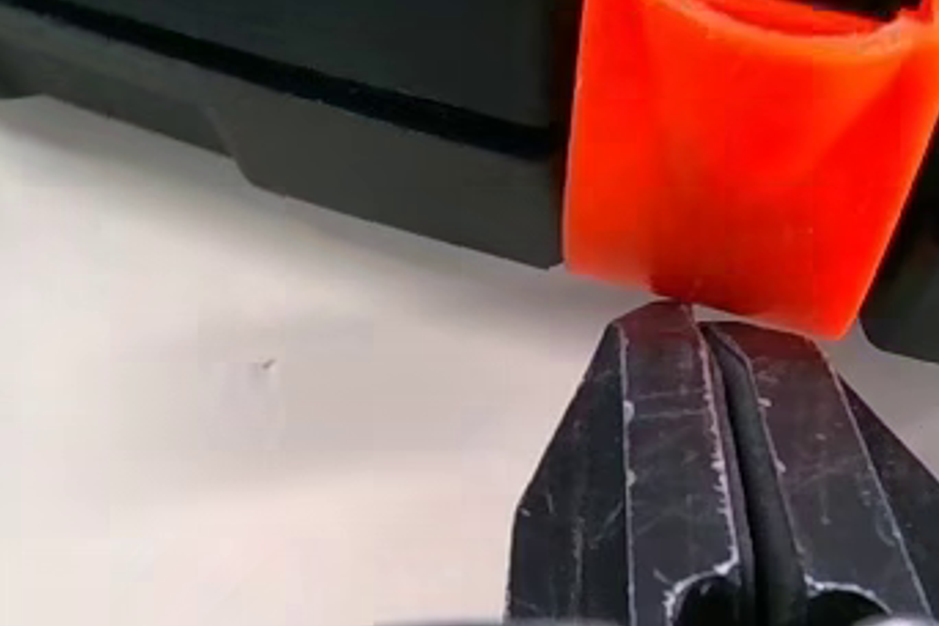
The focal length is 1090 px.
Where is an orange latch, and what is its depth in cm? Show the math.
Location: (759, 144)
Opposite edges: (575, 79), (923, 161)
Size in pixels = sqrt((923 - 575)^2 + (161 - 79)^2) = 358 px
Real size ≈ 2.5 cm
Distance = focal length * real size / size in pixels = 1090 * 2.5 / 358 = 7.6 cm
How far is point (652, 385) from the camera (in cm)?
7.8
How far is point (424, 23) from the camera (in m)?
0.084
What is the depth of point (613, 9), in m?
0.069
